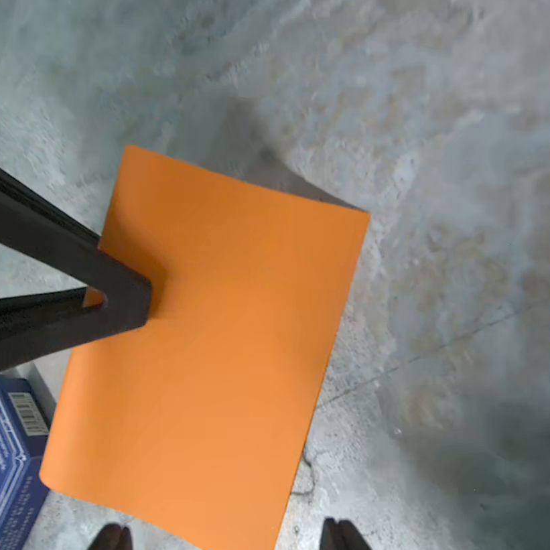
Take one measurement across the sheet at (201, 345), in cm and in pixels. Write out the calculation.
Real size ≈ 11.5 cm
Edge pixels: (150, 523), (248, 183)
Size in the image = √((248 - 150)² + (523 - 183)²) = 354 px
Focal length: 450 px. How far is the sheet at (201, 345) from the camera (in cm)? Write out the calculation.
Distance = focal length · real size / size in the image = 450 · 11.5 / 354 = 14.6 cm
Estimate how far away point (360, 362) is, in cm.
13.0
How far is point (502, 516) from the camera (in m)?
0.104
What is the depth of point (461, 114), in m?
0.122
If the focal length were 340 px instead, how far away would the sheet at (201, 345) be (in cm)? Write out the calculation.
Distance = focal length · real size / size in the image = 340 · 11.5 / 354 = 11.0 cm
